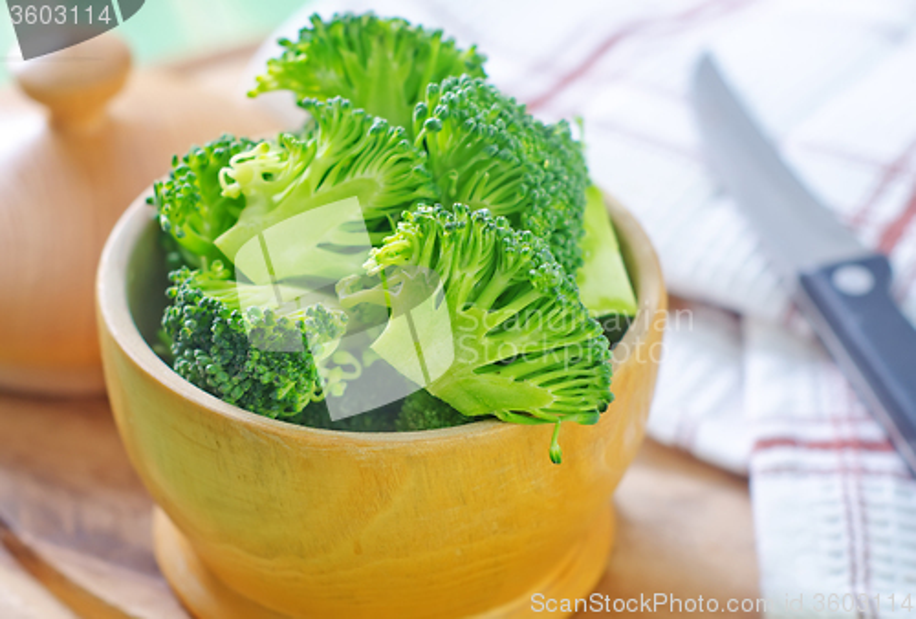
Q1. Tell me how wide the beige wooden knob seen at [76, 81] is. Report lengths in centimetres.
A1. 2.9 centimetres

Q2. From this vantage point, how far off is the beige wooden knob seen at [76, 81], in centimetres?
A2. 35.3 centimetres

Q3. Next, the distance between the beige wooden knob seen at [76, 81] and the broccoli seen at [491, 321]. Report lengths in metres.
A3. 0.173 metres

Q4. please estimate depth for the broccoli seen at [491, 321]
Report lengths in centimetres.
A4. 24.1 centimetres

